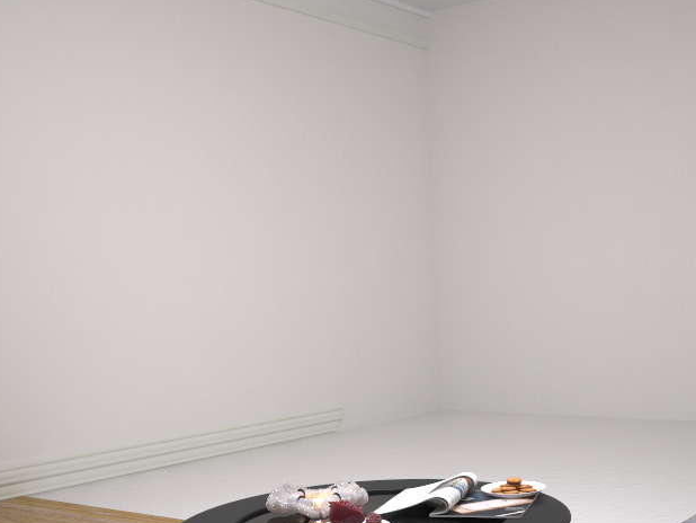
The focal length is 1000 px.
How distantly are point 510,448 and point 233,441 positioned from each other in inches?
69.1

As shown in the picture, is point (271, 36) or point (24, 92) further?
point (271, 36)

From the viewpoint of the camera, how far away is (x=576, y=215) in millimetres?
7280

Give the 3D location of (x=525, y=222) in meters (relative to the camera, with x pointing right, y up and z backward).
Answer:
(1.35, 0.30, -7.57)

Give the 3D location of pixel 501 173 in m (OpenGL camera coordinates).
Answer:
(1.19, 0.69, -7.71)

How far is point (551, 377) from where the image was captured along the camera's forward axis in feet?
24.3

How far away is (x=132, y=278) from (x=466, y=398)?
10.2ft

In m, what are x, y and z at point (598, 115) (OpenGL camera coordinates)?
(1.81, 1.06, -7.16)

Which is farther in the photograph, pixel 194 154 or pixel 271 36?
pixel 271 36

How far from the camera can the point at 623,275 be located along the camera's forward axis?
23.0 ft

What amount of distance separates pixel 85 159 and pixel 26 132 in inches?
14.0

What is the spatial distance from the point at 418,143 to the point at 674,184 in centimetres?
214

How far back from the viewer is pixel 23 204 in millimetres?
5448

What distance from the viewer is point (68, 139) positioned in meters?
5.67

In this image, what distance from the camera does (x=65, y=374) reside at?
5561 millimetres

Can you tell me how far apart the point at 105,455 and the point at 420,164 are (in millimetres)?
3566

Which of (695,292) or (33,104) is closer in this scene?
(33,104)

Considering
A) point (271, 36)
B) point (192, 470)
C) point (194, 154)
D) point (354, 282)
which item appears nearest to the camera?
point (192, 470)

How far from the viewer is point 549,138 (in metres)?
7.43

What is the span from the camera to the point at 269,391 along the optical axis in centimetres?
666

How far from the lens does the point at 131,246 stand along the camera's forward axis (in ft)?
19.4

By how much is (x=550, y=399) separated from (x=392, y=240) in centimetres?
171

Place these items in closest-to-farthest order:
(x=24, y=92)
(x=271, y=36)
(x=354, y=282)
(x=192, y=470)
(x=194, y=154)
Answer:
(x=24, y=92)
(x=192, y=470)
(x=194, y=154)
(x=271, y=36)
(x=354, y=282)
